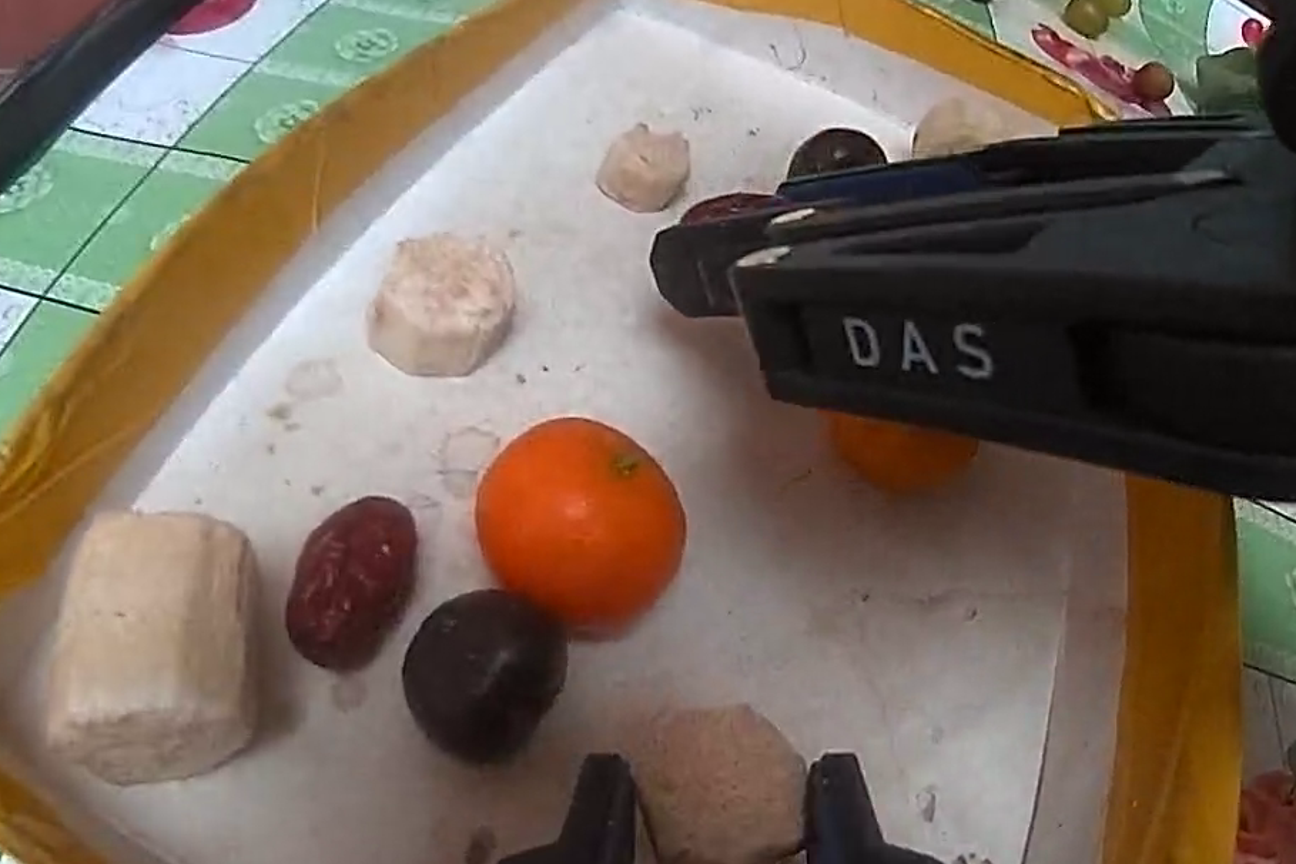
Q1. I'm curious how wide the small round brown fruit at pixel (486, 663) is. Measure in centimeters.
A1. Approx. 2.3 cm.

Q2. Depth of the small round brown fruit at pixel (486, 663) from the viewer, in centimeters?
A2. Approx. 12.5 cm.

